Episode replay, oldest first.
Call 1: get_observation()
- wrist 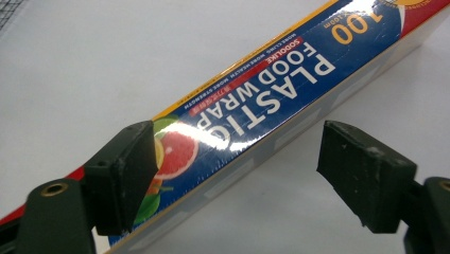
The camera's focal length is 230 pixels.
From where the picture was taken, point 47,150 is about 207 mm away.
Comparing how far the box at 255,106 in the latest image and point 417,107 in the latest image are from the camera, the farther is point 417,107 in the latest image.
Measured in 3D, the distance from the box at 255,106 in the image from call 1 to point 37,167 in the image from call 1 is 201 mm.
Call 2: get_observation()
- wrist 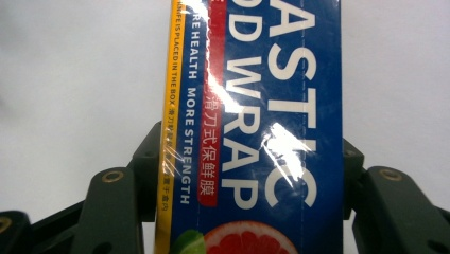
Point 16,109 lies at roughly 197 mm from the camera.
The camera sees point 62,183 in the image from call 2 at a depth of 176 mm.
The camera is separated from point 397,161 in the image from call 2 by 152 mm.
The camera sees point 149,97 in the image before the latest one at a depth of 213 mm.
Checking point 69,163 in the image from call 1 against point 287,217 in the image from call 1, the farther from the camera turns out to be point 69,163 in the image from call 1.
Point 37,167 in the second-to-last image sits 202 mm from the camera.
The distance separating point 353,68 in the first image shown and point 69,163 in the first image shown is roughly 229 mm.
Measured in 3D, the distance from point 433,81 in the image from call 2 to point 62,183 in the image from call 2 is 280 mm.
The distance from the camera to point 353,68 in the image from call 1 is 135 mm.
